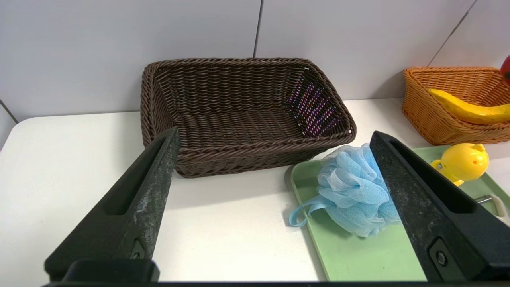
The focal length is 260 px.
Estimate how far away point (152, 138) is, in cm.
31.3
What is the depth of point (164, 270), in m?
0.307
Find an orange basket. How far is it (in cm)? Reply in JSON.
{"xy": [475, 84], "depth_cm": 62.2}
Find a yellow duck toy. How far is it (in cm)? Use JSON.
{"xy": [463, 162], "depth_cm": 35.0}
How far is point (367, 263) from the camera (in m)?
0.343
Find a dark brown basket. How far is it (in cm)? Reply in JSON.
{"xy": [257, 112], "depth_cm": 49.7}
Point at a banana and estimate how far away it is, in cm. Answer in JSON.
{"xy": [473, 114], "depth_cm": 53.5}
